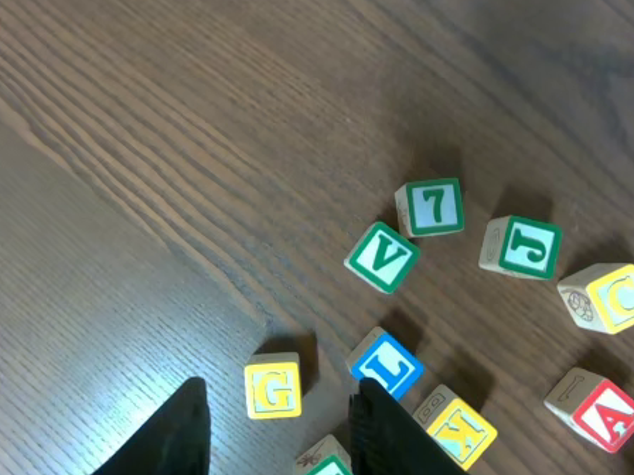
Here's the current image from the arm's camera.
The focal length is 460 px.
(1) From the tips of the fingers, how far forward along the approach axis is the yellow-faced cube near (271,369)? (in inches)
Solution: 5.0 in.
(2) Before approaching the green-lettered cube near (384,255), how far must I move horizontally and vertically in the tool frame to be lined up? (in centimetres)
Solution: Right: 6.0 cm, then down: 4.6 cm.
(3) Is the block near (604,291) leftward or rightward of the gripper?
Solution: Right.
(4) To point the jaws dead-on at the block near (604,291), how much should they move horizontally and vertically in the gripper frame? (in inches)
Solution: Right: 7.0 in, then down: 2.4 in.
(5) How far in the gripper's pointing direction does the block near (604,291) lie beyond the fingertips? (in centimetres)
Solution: 14.0 cm.
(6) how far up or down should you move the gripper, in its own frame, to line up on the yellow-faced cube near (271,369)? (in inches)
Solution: Down: 4.1 in.
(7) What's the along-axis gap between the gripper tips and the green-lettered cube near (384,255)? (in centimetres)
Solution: 15.5 cm.
